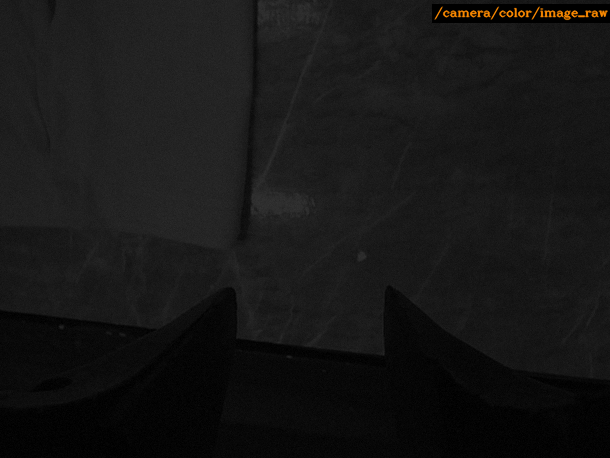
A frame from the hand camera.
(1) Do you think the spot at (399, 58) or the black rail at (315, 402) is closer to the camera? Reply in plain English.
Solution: The spot at (399, 58), it seems.
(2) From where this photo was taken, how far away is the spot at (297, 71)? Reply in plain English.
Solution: The camera is 11.3 inches from the spot at (297, 71).
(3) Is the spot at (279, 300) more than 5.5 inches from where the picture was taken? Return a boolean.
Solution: True
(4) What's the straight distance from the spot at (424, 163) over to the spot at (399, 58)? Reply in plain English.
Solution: My estimate is 2.5 inches.
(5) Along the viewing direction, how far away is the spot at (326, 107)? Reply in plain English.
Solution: It's about 11.4 inches away.
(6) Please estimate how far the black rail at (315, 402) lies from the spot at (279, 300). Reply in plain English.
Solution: That's roughly 3.3 inches.
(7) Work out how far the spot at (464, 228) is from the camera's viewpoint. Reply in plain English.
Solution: It's 11.5 inches away.
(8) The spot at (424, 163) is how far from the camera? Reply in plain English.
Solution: 11.3 inches or so.
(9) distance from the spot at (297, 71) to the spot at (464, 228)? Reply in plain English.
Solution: It's about 5.6 inches.
